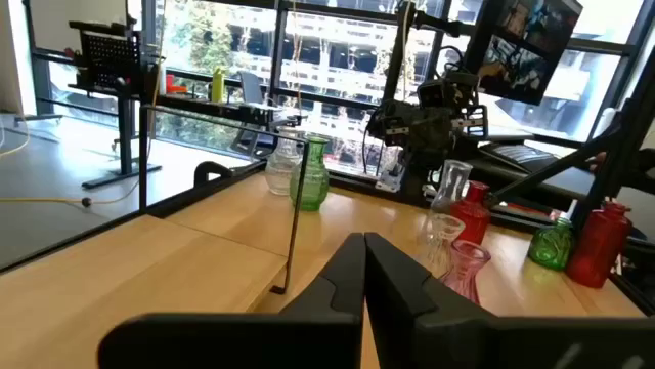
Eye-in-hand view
Question: If the robot was trying to centre the red vase seen at 469,210, did its aim overshoot to the right?
Answer: no

Question: If this photo were printed and then turned round through a full circle, which side would the red vase seen at 469,210 be on, left or right?
Answer: right

